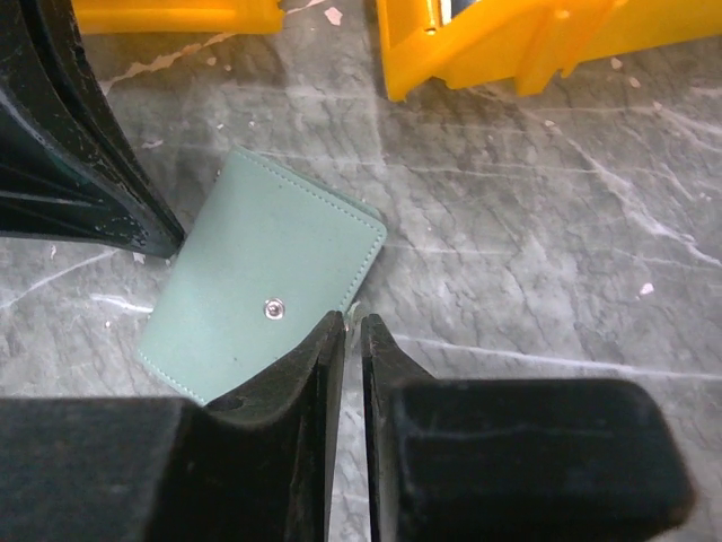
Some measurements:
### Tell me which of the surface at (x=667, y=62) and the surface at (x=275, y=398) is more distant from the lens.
The surface at (x=667, y=62)

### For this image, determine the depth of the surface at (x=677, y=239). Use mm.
179 mm

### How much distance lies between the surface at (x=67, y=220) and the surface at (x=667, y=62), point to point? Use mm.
249 mm

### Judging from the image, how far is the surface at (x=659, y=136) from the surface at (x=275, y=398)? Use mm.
185 mm

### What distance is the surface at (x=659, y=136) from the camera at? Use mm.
179 mm

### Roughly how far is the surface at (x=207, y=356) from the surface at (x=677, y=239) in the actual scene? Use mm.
201 mm

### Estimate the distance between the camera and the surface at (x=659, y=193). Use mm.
179 mm

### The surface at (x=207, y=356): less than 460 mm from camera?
Yes

